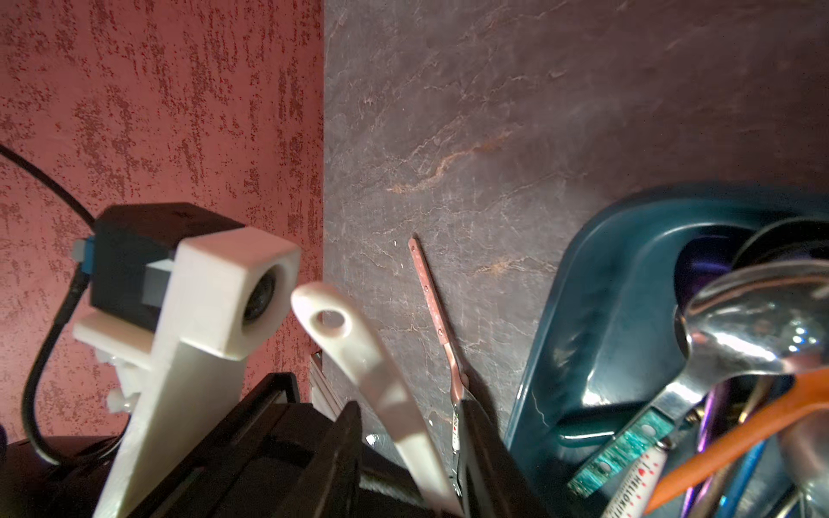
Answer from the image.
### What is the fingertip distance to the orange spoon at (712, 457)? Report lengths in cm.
15.4 cm.

